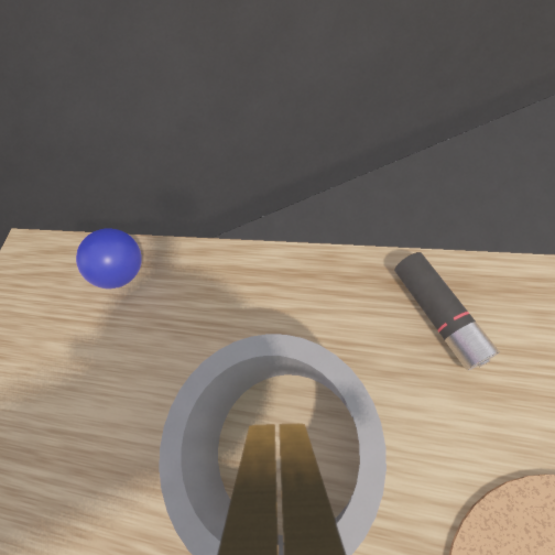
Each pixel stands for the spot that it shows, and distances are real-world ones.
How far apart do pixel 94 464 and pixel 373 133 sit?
2.092 feet

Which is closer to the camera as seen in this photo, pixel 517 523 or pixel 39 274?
pixel 517 523

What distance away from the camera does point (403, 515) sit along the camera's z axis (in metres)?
0.186

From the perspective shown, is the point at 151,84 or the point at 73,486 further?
the point at 151,84

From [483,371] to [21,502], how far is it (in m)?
0.264

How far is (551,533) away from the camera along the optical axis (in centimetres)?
17.0

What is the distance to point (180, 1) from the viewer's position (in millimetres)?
405

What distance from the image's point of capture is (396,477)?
7.60 inches

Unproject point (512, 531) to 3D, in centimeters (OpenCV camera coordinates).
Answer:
(10.1, 10.9, 17.3)

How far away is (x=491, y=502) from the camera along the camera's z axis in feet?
0.585

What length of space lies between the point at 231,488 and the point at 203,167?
50.5cm

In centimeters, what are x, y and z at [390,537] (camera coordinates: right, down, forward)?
(5.2, 11.9, 18.4)

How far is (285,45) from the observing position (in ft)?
1.594

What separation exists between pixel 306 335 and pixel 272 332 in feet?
0.068

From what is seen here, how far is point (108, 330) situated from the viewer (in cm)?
25.9

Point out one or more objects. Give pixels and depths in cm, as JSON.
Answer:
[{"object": "battery", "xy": [446, 312], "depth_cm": 20.2}, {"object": "ball", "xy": [108, 258], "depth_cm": 23.9}]

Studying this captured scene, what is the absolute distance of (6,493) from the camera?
0.748 ft

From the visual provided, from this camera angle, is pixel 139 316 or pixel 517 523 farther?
pixel 139 316
